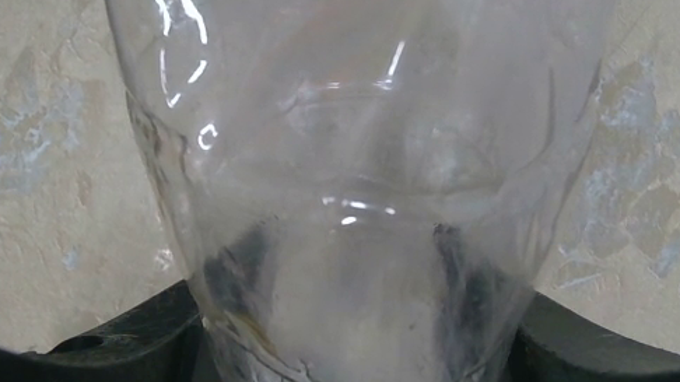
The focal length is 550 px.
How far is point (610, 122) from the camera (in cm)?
22.6
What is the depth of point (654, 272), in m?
0.23
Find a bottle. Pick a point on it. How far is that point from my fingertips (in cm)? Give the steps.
Where the fingertips would meet: at (354, 241), depth ~ 14.9 cm
Bottle: at (364, 41), depth ~ 22.4 cm
Ahead = object depth - fingertip depth = 22.4 - 14.9 = 7.5 cm
Right of the fingertips ~ 0.3 cm
Down from the fingertips ~ -7.2 cm
Straight-line distance = sqrt(ahead**2 + right**2 + down**2) = sqrt(7.5**2 + 0.3**2 + (-7.2)**2) = 10.4 cm
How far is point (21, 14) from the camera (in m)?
0.22
